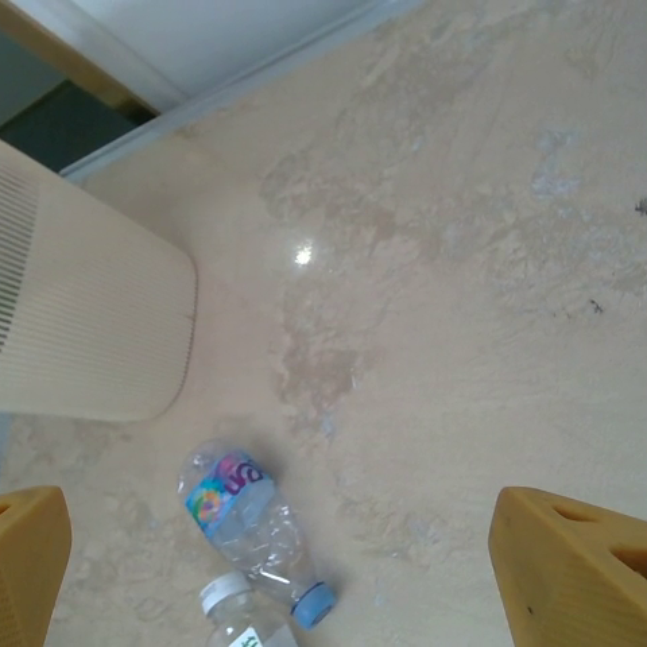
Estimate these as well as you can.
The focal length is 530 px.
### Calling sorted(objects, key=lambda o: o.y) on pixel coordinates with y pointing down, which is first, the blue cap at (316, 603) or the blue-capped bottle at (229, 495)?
the blue-capped bottle

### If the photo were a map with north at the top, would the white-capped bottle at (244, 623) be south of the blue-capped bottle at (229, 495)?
yes

